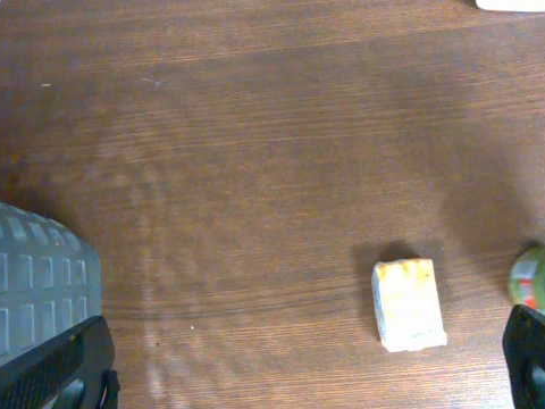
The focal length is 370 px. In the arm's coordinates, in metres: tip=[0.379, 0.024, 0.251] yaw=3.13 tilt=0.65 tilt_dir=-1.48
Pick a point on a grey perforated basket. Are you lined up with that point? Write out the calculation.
Grey perforated basket: pixel (17, 268)
Going straight down, the gripper lands at: (319, 293)
Gap right in the picture: about -0.194 m
Gap up in the picture: about 0.018 m
Picture right, in the arm's axes = (cos(yaw), sin(yaw)) = (cos(3.13), sin(3.13)) = (-1.000, 0.012)
Picture up, in the arm's axes = (-sin(yaw), cos(yaw)) = (-0.012, -1.000)
Move = gap right * picture right + gap up * picture up = -0.194 * (-1.000, 0.012) + 0.018 * (-0.012, -1.000) = (0.194, -0.020) m
New position = tip + move = (0.379, 0.024) + (0.194, -0.020) = (0.573, 0.004) m
Distance to move = sqrt(0.194^2 + (-0.020)^2) = 0.195 m
Lined up (within 0.02 m)? 0.195 >= 0.02, so no
